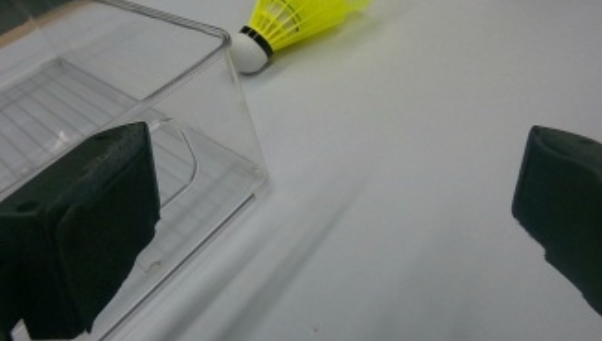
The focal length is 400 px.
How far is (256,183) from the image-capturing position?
0.640 ft

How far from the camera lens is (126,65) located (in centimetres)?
23.6

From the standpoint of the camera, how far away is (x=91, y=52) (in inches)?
10.43

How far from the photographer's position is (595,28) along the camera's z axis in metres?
0.242

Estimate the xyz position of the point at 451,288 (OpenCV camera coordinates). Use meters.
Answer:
(0.056, 0.043, 0.147)

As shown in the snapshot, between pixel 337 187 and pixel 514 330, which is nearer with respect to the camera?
pixel 514 330

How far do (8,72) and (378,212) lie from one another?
1.105 ft

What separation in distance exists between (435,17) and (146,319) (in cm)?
26.2

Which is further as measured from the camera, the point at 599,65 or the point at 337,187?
the point at 599,65

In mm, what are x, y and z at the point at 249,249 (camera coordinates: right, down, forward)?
(-22, 34, 174)

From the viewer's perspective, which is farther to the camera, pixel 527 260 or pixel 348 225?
pixel 348 225

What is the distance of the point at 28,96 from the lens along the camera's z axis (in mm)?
299

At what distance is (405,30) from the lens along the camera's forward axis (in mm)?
276

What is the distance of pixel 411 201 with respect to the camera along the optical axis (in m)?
0.176

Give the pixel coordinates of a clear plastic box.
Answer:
(221, 76)

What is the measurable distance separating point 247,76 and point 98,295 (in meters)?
0.212

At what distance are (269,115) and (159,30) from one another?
3.17 inches

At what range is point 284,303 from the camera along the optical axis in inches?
6.06
